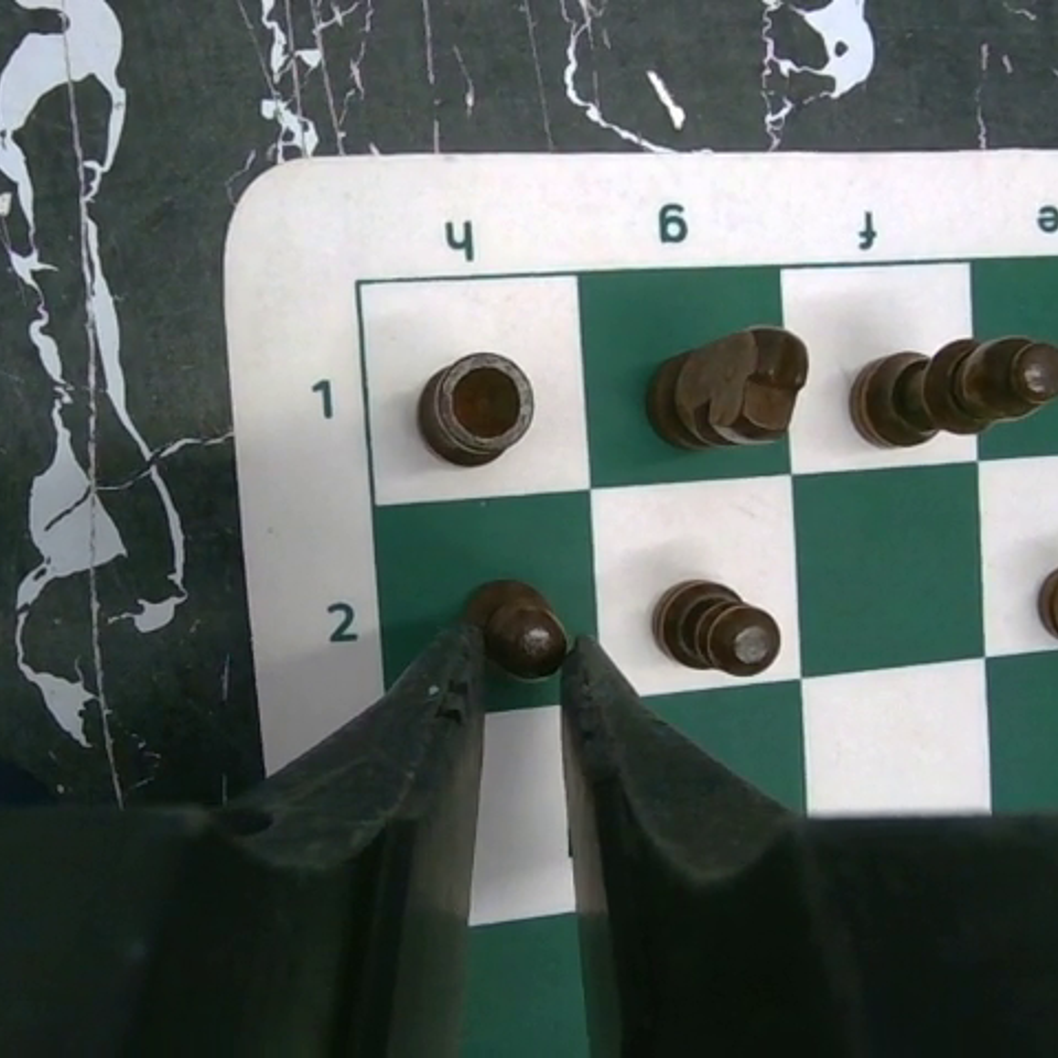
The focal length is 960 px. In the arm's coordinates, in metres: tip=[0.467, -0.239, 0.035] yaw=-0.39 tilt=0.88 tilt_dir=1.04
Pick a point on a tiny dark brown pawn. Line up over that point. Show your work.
Tiny dark brown pawn: pixel (521, 627)
Spot straight below the gripper: (518, 651)
Error right in the picture: about 0.000 m
Error up in the picture: about 0.004 m
Picture right, in the arm's axes = (cos(yaw), sin(yaw)) = (cos(-0.39), sin(-0.39)) = (0.925, -0.380)
Picture up, in the arm's axes = (-sin(yaw), cos(yaw)) = (0.380, 0.925)
Move = error right * picture right + error up * picture up = 0.000 * (0.925, -0.380) + 0.004 * (0.380, 0.925) = (0.002, 0.004) m
New position = tip + move = (0.467, -0.239) + (0.002, 0.004) = (0.469, -0.235) m
Length of the move = sqrt(0.002^2 + 0.004^2) = 0.004 m
Lined up before moving (within 0.02 m)? 0.004 < 0.02, so yes
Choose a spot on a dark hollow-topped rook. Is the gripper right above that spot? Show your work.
Dark hollow-topped rook: pixel (477, 408)
Spot straight below the gripper: (518, 651)
Error right in the picture: about -0.008 m
Error up in the picture: about 0.036 m
Picture right, in the arm's axes = (cos(yaw), sin(yaw)) = (cos(-0.39), sin(-0.39)) = (0.925, -0.380)
Picture up, in the arm's axes = (-sin(yaw), cos(yaw)) = (0.380, 0.925)
Move = error right * picture right + error up * picture up = -0.008 * (0.925, -0.380) + 0.036 * (0.380, 0.925) = (0.006, 0.036) m
New position = tip + move = (0.467, -0.239) + (0.006, 0.036) = (0.473, -0.203) m
Length of the move = sqrt(0.006^2 + 0.036^2) = 0.036 m
Lined up (within 0.02 m)? 0.036 >= 0.02, so no
